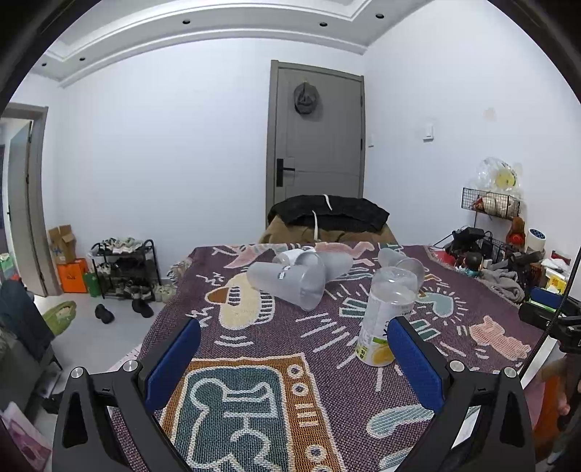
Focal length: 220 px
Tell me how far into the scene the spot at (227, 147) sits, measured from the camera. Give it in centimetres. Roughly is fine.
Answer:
Maybe 163 cm.
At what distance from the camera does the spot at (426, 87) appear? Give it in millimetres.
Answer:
Estimated at 940 mm.
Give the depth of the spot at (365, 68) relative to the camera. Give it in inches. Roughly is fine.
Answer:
61 in, roughly.
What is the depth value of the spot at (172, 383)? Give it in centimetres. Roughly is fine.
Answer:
Depth: 7 cm.
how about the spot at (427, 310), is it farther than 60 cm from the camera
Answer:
nope
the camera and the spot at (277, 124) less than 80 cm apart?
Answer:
nope
